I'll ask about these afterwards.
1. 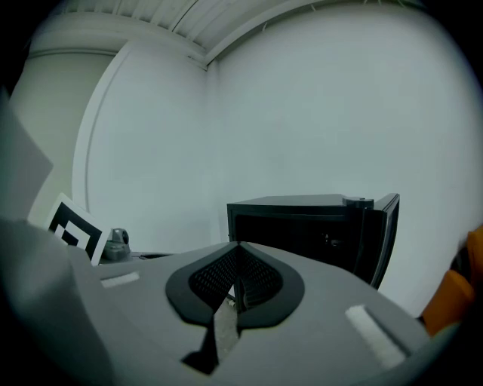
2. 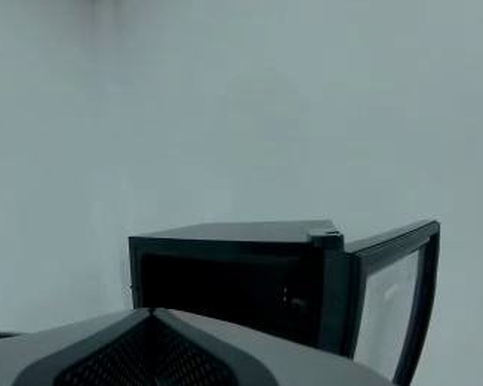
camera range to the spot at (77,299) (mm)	774
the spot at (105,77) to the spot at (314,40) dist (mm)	989
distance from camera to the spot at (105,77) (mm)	971
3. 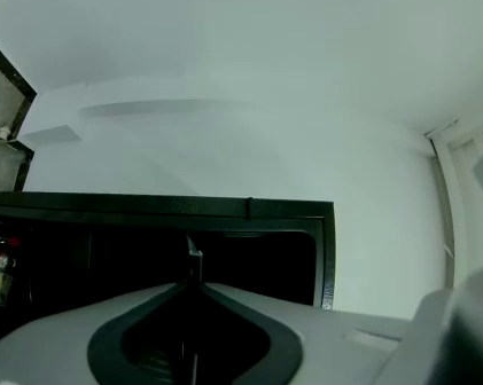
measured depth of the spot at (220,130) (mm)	660
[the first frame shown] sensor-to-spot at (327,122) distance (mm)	471
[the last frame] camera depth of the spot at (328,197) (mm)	720
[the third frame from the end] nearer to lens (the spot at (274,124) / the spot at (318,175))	spot at (318,175)
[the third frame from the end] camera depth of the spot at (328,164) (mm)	500
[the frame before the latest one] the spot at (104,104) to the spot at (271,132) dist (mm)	852
